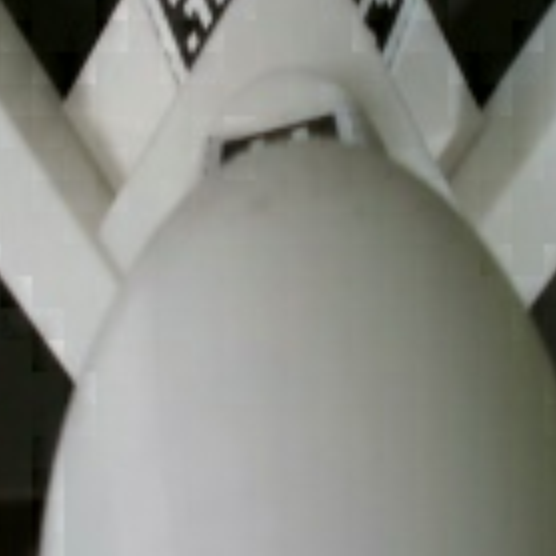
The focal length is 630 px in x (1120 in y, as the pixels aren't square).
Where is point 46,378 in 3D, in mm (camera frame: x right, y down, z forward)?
(-74, 18, 203)

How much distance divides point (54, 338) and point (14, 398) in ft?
0.156

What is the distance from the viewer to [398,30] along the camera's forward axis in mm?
167

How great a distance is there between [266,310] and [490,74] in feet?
0.453

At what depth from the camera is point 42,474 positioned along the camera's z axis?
0.690ft

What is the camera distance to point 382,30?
16.4 centimetres

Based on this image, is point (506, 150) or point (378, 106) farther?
point (506, 150)

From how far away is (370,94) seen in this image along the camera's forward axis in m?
0.122

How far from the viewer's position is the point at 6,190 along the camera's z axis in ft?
0.515

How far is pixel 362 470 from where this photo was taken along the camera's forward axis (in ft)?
0.210

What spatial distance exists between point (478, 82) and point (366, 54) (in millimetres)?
80

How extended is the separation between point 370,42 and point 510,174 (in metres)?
0.062

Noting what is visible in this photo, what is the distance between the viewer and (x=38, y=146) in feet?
0.524

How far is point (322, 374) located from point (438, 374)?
0.48 inches

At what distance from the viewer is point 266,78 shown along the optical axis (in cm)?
11.7

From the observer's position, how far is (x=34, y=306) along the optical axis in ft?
0.538

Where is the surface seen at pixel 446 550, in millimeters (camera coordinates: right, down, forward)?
(16, 15, 62)

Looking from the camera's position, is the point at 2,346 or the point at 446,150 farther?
the point at 2,346

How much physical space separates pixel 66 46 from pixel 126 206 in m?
0.069

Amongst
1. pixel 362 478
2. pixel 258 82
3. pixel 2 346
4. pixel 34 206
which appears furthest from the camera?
pixel 2 346

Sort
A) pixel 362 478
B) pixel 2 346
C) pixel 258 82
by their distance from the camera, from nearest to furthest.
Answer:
pixel 362 478
pixel 258 82
pixel 2 346

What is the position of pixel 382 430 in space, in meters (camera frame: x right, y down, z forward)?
(0.011, 0.009, 0.065)

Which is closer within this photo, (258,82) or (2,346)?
(258,82)
